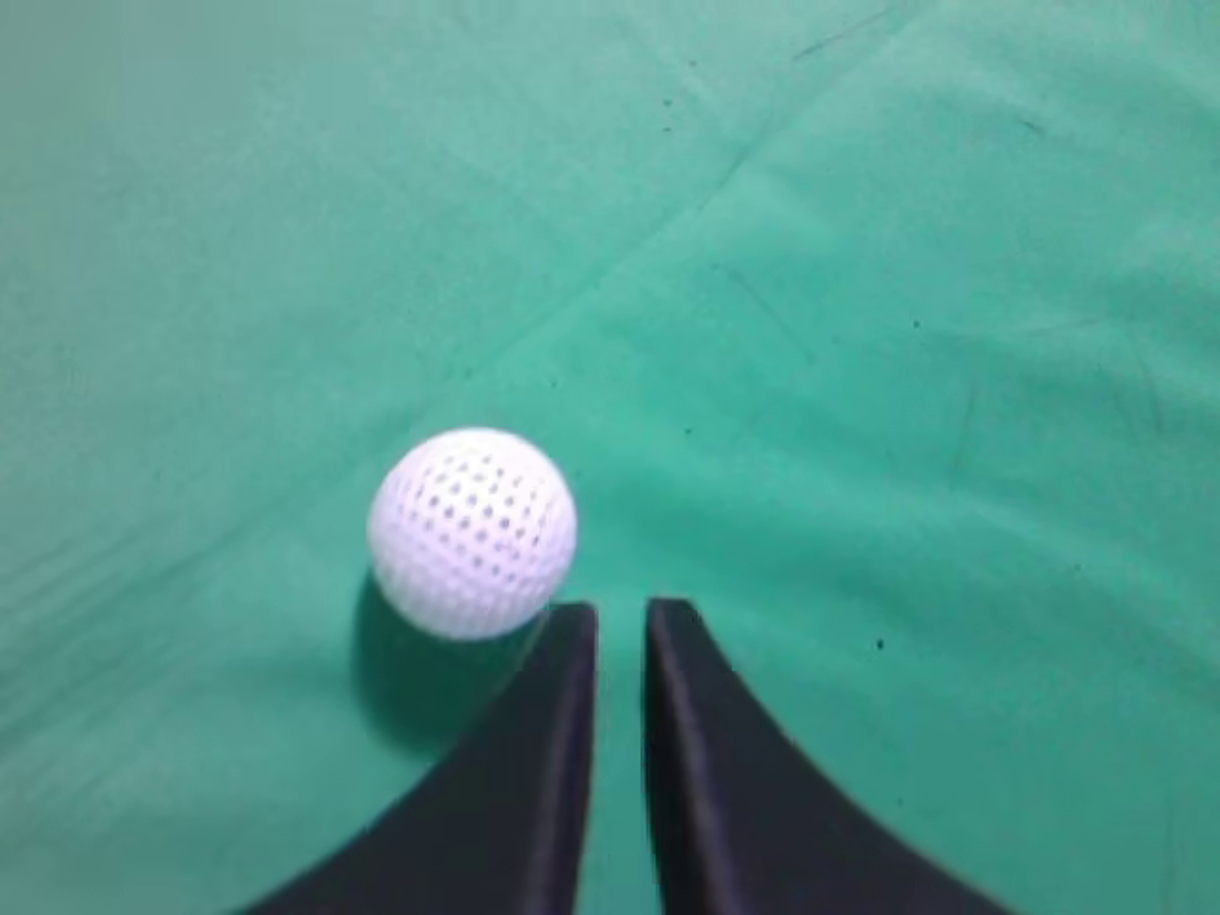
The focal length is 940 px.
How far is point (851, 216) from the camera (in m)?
0.22
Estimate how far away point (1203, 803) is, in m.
0.21
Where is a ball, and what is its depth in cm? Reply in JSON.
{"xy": [473, 532], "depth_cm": 16.2}
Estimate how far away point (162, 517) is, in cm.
19.6
